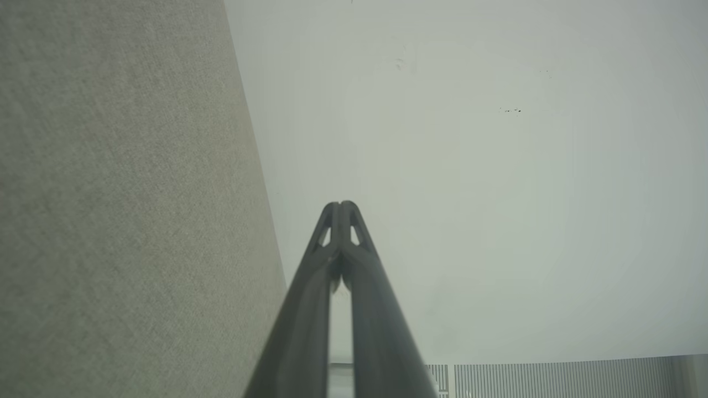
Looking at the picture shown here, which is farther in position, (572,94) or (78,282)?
(572,94)

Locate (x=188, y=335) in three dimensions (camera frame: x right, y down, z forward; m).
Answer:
(-0.138, 0.124, 0.224)

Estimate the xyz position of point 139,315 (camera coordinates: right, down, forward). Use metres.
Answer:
(-0.140, 0.083, 0.173)

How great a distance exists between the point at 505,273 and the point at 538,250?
0.381ft

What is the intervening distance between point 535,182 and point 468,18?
0.444 metres

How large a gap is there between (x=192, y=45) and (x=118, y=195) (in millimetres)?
158

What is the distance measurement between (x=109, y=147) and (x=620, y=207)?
102.1 cm

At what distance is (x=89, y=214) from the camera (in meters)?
0.141

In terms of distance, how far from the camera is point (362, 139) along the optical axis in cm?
63.5

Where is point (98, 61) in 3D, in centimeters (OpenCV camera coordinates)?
(-14.3, -7.3, 14.7)

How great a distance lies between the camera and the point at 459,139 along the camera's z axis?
0.641 m

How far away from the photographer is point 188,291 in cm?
22.5

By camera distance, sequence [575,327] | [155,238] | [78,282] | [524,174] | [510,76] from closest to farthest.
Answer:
[78,282] < [155,238] < [510,76] < [524,174] < [575,327]

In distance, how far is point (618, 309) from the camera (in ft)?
2.775

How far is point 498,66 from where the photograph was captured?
0.553 meters

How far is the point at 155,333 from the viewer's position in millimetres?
187

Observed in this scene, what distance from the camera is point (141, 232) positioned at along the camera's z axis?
0.176 meters

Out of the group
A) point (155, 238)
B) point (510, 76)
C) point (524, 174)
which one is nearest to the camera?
point (155, 238)

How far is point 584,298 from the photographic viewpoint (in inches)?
33.40

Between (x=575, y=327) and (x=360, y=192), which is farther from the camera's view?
(x=575, y=327)

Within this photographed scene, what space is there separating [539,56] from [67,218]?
0.727m

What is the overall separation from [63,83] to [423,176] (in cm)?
65.4

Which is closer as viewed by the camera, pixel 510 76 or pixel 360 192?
pixel 510 76
